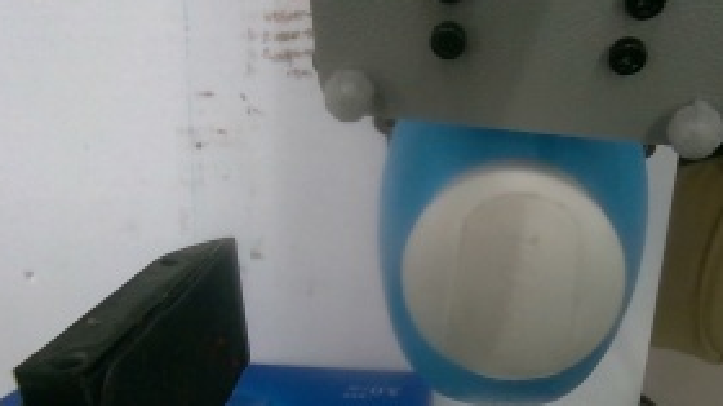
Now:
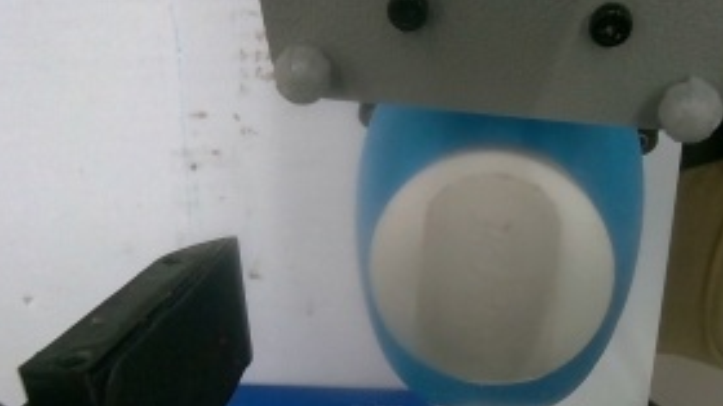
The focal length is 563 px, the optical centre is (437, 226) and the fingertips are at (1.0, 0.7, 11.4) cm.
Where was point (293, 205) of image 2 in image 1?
[296, 186]
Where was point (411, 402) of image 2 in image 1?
[411, 384]
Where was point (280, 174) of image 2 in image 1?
[284, 155]
